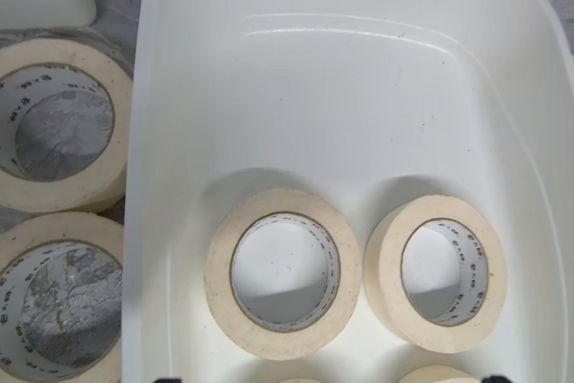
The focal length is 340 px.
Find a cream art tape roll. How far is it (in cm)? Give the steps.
Pixel: (33, 71)
Endpoints: (30, 212), (42, 39)
Size in the image = √((42 - 30)² + (212 - 39)²) = 173 px
Real size ≈ 11.6 cm
Distance from the camera = focal length × real size / size in the image = 340 × 11.6 / 173 = 22.8 cm
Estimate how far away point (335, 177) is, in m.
0.309
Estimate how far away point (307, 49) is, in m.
0.325
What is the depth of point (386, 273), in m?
0.266
